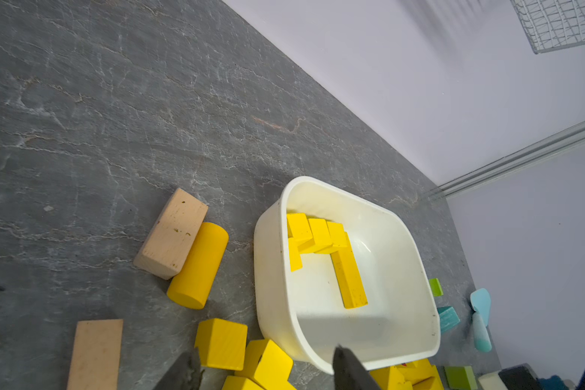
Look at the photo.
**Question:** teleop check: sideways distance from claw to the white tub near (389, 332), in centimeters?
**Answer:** Probably 17.4 cm right.

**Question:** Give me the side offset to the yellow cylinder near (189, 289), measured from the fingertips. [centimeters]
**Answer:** It comes to 5.2 cm left.

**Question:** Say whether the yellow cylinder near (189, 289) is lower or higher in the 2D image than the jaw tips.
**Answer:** In the 2D image, the yellow cylinder near (189, 289) appears higher than the jaw tips.

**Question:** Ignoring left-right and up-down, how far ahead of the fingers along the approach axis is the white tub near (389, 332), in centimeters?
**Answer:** 18.0 cm more.

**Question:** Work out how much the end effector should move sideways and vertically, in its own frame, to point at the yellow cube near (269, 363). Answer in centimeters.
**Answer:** The gripper should go 0.7 cm right and 9.3 cm down.

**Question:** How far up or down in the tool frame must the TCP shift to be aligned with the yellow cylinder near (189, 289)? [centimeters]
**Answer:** You'd move 3.6 cm down.

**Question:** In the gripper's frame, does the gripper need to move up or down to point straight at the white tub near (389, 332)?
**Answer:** To aim directly at the white tub near (389, 332), the end effector must shift, in its own frame, down.

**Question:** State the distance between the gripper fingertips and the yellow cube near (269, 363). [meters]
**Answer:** Around 0.114 m to the yellow cube near (269, 363).

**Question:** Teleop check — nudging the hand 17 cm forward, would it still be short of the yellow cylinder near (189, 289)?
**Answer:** No

